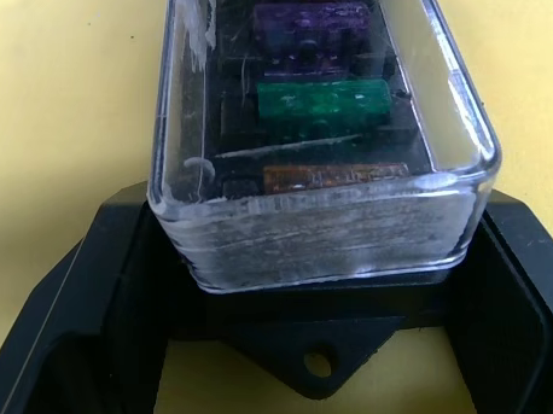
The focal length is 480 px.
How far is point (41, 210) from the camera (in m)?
0.108
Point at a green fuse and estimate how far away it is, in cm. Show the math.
Location: (349, 106)
Edges: (258, 113), (388, 107)
Apparent span = sqrt((388 - 258)**2 + (113 - 107)**2) = 130 px
Real span ~ 2.0 cm
Depth = focal length * real span / apparent span = 480 * 2.0 / 130 = 7.4 cm
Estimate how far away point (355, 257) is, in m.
0.064
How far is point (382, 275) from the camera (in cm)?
6.8
